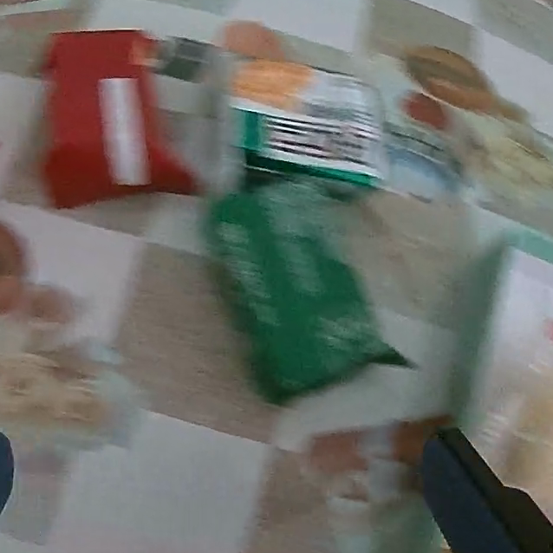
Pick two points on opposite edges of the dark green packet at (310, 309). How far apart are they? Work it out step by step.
True span ≈ 7.3 cm
Endpoints: (265, 184), (336, 381)
Span in pixels = √((336 − 265)² + (381 − 184)²) = 209 px
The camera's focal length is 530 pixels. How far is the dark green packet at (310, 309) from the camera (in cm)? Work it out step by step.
Distance = focal length × true span / span in pixels = 530 × 7.3 / 209 = 18.5 cm
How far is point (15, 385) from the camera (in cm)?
18.6
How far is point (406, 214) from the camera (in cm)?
21.7
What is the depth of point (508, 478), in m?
0.144
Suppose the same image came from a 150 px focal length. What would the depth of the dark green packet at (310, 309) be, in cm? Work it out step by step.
Distance = focal length × true span / span in pixels = 150 × 7.3 / 209 = 5.2 cm
